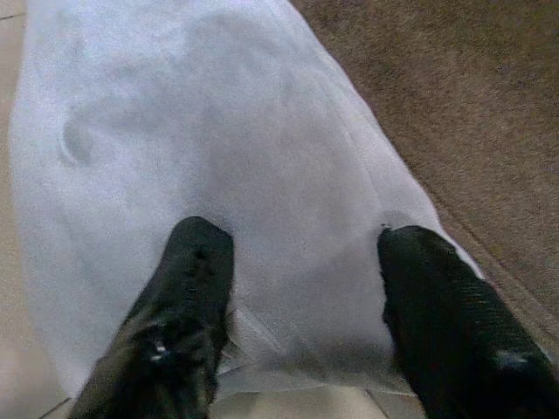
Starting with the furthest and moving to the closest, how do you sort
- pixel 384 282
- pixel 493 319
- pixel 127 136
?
1. pixel 127 136
2. pixel 384 282
3. pixel 493 319

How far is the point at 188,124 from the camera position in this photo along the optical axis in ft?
0.363

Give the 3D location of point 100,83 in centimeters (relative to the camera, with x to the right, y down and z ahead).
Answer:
(-6.4, -4.4, 12.5)

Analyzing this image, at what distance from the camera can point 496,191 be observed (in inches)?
5.03

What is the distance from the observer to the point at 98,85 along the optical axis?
0.124 meters

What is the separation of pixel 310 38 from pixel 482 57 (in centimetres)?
6.9

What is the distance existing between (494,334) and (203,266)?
5.5 cm

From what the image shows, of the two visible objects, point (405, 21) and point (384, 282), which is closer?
point (384, 282)

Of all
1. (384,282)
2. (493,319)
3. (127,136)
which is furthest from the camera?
(127,136)

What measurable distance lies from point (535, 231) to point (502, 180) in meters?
0.021

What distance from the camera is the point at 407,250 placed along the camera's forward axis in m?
0.083

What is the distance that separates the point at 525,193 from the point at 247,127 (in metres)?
0.102

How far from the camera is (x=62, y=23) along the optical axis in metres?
0.142

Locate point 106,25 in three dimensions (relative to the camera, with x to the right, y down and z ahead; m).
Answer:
(-0.065, -0.068, 0.132)

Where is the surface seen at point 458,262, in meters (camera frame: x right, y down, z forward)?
(0.038, 0.012, 0.075)

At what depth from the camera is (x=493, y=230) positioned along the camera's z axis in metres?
0.125

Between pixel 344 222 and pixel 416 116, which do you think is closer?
pixel 344 222

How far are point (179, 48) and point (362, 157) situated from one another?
2.81 inches

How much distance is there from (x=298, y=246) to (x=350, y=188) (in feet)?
0.077

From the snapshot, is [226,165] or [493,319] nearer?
[493,319]

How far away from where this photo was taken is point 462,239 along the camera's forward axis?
123mm

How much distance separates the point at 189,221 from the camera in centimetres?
9.5

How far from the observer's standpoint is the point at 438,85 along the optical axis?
0.454 feet
